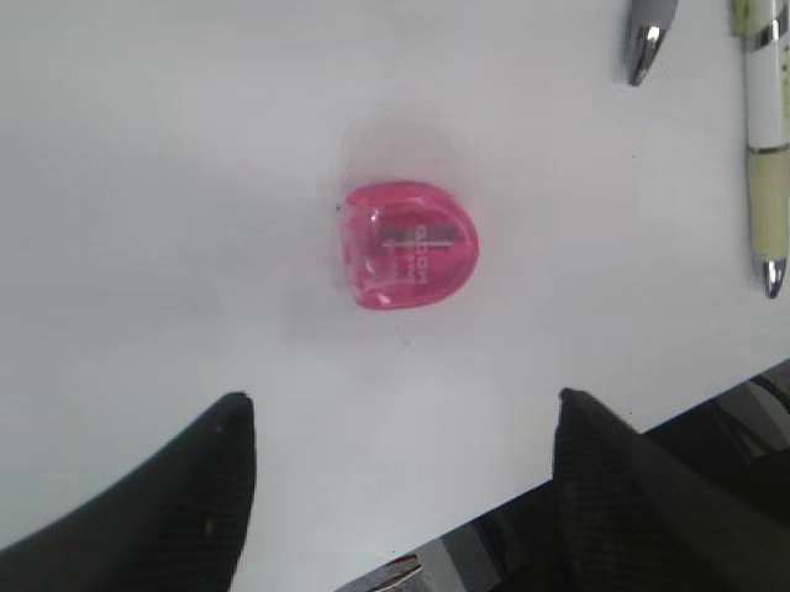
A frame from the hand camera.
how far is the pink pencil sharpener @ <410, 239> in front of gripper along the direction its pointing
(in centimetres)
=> 7.0 centimetres
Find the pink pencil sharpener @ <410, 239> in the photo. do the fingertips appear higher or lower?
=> lower
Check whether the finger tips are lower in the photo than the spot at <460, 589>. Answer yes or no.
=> no
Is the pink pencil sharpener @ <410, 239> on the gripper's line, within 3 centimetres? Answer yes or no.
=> yes
